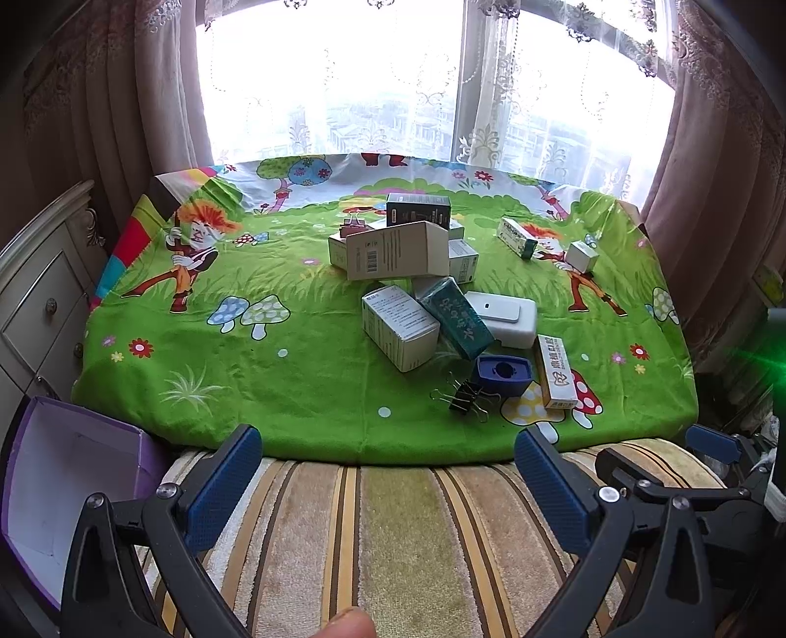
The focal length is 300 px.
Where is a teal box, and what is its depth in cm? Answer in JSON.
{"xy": [457, 318], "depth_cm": 25.2}
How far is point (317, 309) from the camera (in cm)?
32.1
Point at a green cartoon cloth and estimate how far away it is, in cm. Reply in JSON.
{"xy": [275, 373], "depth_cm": 26.1}
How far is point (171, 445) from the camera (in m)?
0.21
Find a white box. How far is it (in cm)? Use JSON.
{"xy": [401, 328], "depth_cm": 24.9}
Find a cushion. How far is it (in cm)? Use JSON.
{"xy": [393, 530], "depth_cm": 13.6}
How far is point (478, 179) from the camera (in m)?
0.60
